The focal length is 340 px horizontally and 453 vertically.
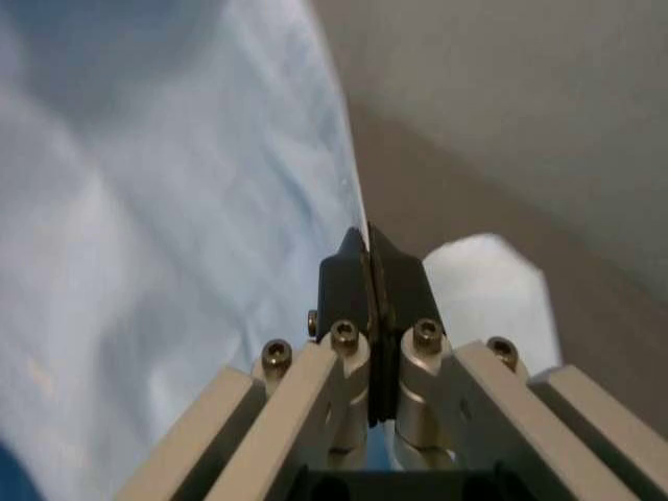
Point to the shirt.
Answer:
(158, 210)

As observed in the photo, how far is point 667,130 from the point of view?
0.749ft

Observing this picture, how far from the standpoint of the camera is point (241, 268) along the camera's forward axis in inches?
8.34

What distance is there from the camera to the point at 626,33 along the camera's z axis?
0.728 ft
